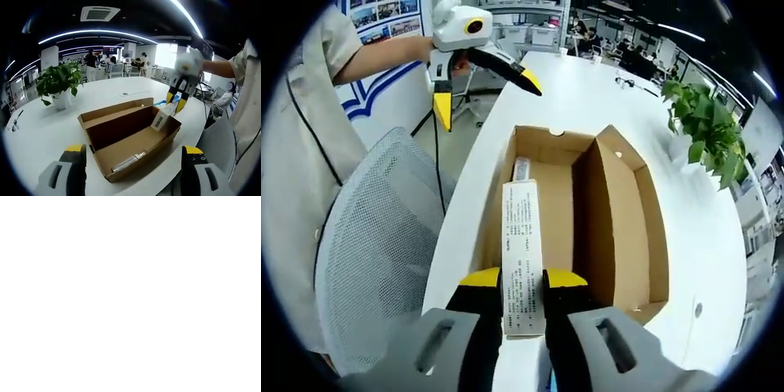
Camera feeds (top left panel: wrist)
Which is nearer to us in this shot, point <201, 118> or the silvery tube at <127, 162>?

The silvery tube at <127, 162>

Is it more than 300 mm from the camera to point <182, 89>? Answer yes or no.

No

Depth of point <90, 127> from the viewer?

22.8 cm

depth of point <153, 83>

105.7 cm

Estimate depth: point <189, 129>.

37.6 cm

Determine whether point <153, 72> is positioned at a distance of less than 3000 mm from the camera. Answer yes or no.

No

